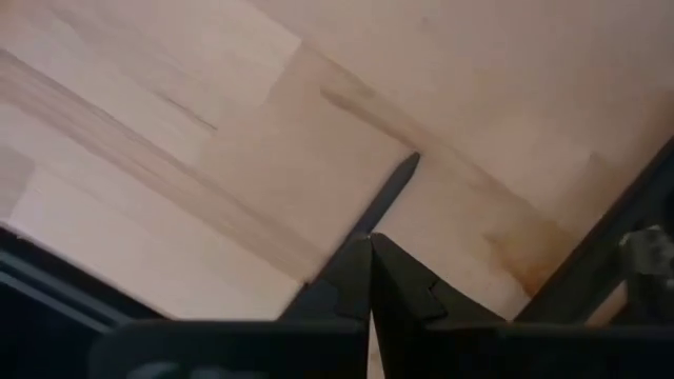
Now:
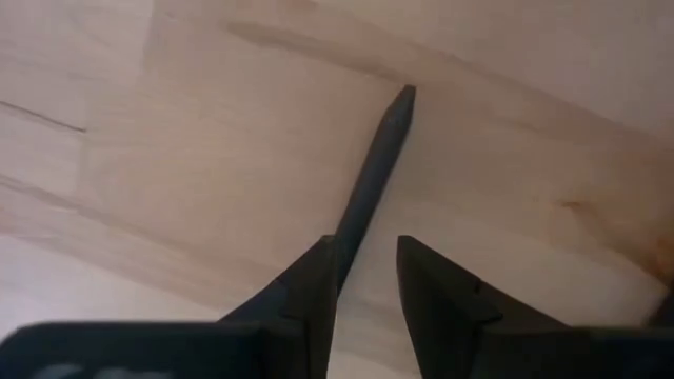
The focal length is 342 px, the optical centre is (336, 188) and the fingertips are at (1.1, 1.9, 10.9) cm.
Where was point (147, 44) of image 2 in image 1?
[273, 88]
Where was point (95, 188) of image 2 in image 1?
[210, 165]
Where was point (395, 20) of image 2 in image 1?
[418, 114]
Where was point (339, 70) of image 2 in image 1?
[379, 133]
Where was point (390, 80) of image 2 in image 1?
[407, 146]
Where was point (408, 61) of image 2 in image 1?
[420, 137]
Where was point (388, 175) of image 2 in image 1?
[391, 203]
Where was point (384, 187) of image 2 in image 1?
[386, 210]
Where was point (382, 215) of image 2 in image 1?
[382, 226]
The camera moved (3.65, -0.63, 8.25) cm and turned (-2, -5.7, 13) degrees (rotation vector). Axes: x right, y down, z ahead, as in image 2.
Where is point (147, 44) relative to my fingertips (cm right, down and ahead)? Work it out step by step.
In image 1: (273, 88)
Lens distortion: small
Corrected for the turn = (273, 88) rotated by (2, 5.7, -13) degrees = (285, 90)
Parallax in x = 285 - 147 = 138 px
Pixels from centre = 285 - 336 = -51 px
Depth = (focal length · move right - pixels from centre · move ahead) / parallax = (342 · 3.65 - (-51) · 8.25) / 138 = (1248.3 - (-420.75)) / 138 = 1669.05 / 138 = 12.1 cm
Right of the camera = (x - centre x) · depth / focal length = (147 - 336) · 12.1 / 342 = -6.7 cm
Down from the camera = (y - centre y) · depth / focal length = (44 - 188) · 12.1 / 342 = -5.1 cm
From the fingertips = (right, down, depth) - fingertips = (-6.7, -5.1, 12.1) - (1.1, 1.9, 10.9) = (-7.8, -7.0, 1.2) cm
Would closing now pinch that exact spot? no
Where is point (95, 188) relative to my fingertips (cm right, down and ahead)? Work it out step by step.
In image 1: (210, 165)
Lens distortion: small
Corrected for the turn = (210, 165) rotated by (2, 5.7, -13) degrees = (244, 178)
Parallax in x = 244 - 95 = 149 px
Pixels from centre = 244 - 336 = -92 px
Depth = (focal length · move right - pixels from centre · move ahead) / parallax = (342 · 3.65 - (-92) · 8.25) / 149 = (1248.3 - (-759)) / 149 = 2007.3 / 149 = 13.5 cm
Right of the camera = (x - centre x) · depth / focal length = (95 - 336) · 13.5 / 342 = -9.5 cm
Down from the camera = (y - centre y) · depth / focal length = (188 - 188) · 13.5 / 342 = 0.0 cm
From the fingertips = (right, down, depth) - fingertips = (-9.5, 0.0, 13.5) - (1.1, 1.9, 10.9) = (-10.6, -1.9, 2.6) cm
Would closing now pinch that exact spot? no
